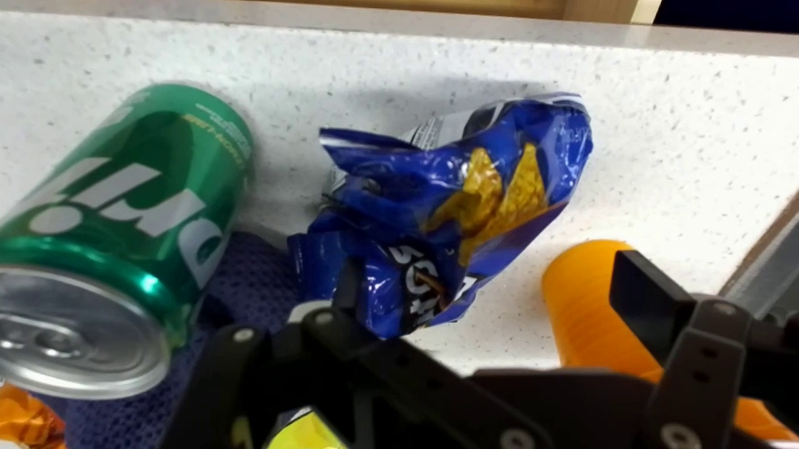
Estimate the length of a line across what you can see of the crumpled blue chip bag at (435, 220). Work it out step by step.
True span ~ 11.7 cm
Edge pixels: (288, 243), (569, 200)
Apparent span = sqrt((569 - 288)**2 + (243 - 200)**2) = 284 px
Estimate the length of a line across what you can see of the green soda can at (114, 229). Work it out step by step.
True span ~ 11.2 cm
Edge pixels: (51, 396), (171, 84)
Apparent span = sqrt((171 - 51)**2 + (396 - 84)**2) = 334 px
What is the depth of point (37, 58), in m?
0.174
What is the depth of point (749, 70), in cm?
19.8
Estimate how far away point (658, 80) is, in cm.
19.8
